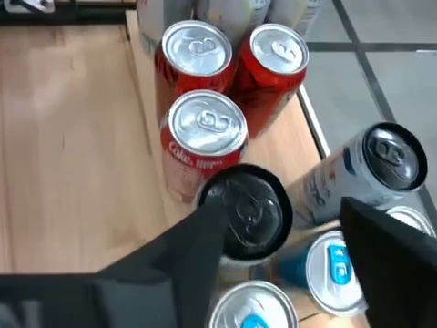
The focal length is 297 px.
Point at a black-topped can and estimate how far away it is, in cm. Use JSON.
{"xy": [246, 212], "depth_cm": 16.2}
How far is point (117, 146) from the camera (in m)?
0.352
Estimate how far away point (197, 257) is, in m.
0.076
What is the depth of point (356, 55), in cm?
180.3
